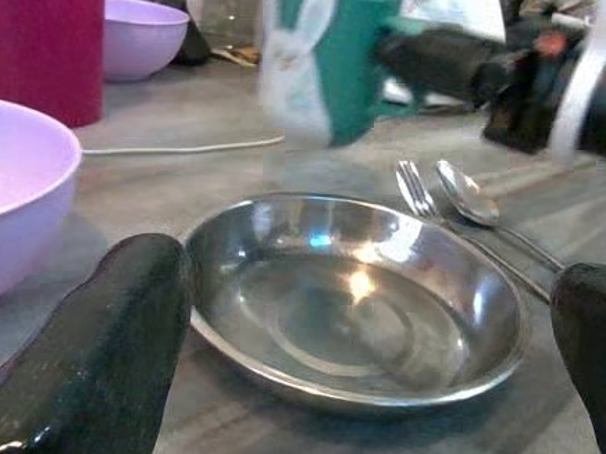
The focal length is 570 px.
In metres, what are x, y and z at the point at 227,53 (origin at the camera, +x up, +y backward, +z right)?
(0.213, -0.701, -0.092)

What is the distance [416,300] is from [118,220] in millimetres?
164

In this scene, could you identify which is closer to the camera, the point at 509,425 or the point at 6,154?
the point at 509,425

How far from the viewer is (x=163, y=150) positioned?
40.5 centimetres

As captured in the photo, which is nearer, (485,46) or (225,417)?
(225,417)

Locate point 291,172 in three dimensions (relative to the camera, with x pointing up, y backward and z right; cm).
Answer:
(3.9, -41.3, -0.8)

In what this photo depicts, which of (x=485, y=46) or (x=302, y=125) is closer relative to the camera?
(x=485, y=46)

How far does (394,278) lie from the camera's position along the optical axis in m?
0.29

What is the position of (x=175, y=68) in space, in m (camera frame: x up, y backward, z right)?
(0.170, -0.617, -0.136)

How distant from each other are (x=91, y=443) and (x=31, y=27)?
0.38 m

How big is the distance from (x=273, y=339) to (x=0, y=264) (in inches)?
4.19

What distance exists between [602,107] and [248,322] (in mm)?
173

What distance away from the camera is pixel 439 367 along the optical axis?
9.43 inches

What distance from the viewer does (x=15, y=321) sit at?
0.748ft

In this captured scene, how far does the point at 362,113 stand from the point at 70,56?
0.736 ft

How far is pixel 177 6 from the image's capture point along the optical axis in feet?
2.01

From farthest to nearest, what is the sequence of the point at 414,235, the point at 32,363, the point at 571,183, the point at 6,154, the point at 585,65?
the point at 571,183
the point at 414,235
the point at 6,154
the point at 585,65
the point at 32,363

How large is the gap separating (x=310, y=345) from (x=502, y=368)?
0.08 meters

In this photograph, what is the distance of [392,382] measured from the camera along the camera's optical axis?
0.23 metres

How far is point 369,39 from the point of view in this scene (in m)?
0.28

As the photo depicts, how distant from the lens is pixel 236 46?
29.35 inches

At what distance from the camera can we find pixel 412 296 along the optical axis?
11.00 inches

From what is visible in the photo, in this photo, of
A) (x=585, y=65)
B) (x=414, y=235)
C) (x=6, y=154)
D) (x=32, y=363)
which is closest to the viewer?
(x=32, y=363)
